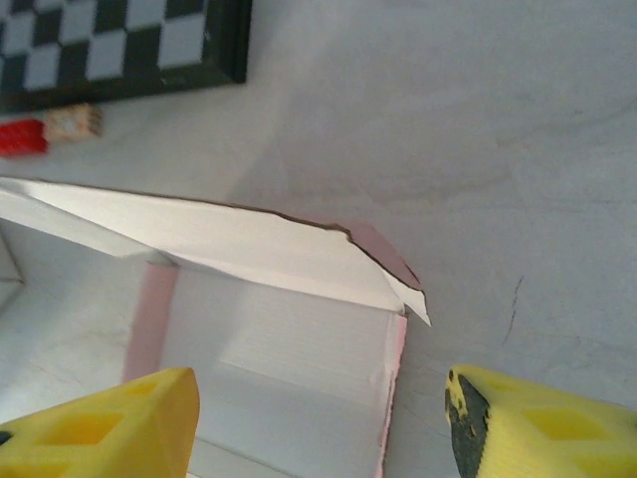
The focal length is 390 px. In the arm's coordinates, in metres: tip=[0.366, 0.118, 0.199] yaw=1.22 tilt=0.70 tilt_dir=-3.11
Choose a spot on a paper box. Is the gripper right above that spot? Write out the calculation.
Paper box: at (284, 308)
Spot straight below the gripper: (400, 338)
Offset right in the image ≈ -0.086 m
Offset up in the image ≈ 0.022 m
Image right, in the arm's axes = (cos(yaw), sin(yaw)) = (cos(1.22), sin(1.22)) = (0.344, 0.939)
Image up, in the arm's axes = (-sin(yaw), cos(yaw)) = (-0.939, 0.344)
Move = offset right · image right + offset up · image up = -0.086 · (0.344, 0.939) + 0.022 · (-0.939, 0.344) = (-0.050, -0.073) m
Goal = tip + move = (0.366, 0.118) + (-0.050, -0.073) = (0.316, 0.045) m
Distance to move = √((-0.050)² + (-0.073)²) = 0.088 m
Lined up (within 0.02 m)? 0.088 ≥ 0.02, so no
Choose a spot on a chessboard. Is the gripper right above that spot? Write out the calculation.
Chessboard: at (70, 52)
Spot straight below the gripper: (400, 338)
Offset right in the image ≈ -0.278 m
Offset up in the image ≈ 0.254 m
Image right, in the arm's axes = (cos(yaw), sin(yaw)) = (cos(1.22), sin(1.22)) = (0.344, 0.939)
Image up, in the arm's axes = (-sin(yaw), cos(yaw)) = (-0.939, 0.344)
Move = offset right · image right + offset up · image up = -0.278 · (0.344, 0.939) + 0.254 · (-0.939, 0.344) = (-0.334, -0.174) m
Goal = tip + move = (0.366, 0.118) + (-0.334, -0.174) = (0.032, -0.056) m
Distance to move = √((-0.334)² + (-0.174)²) = 0.377 m
Lined up (within 0.02 m)? 0.377 ≥ 0.02, so no
